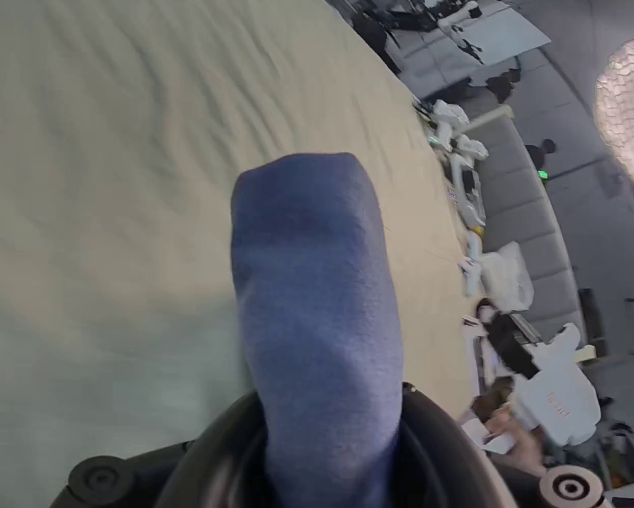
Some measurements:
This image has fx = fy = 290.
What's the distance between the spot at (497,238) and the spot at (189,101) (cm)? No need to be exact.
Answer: 121 centimeters
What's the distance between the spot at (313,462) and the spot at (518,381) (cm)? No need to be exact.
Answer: 35 centimeters
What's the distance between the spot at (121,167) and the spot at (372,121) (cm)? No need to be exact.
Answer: 54 centimeters
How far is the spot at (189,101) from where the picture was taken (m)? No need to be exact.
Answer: 0.24 meters
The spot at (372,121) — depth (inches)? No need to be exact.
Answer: 23 inches
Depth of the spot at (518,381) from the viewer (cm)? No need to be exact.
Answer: 28 centimeters
